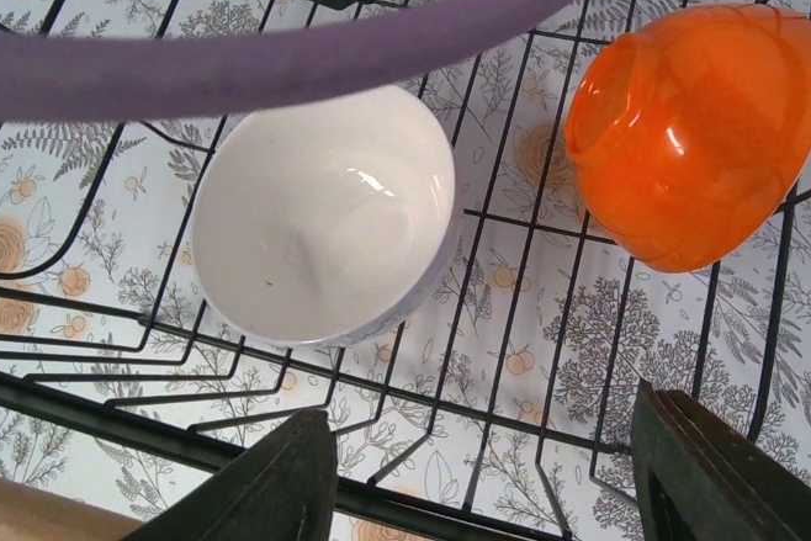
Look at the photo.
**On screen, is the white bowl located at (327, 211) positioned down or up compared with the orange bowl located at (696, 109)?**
Down

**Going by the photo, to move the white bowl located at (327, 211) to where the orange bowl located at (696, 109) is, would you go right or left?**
Right

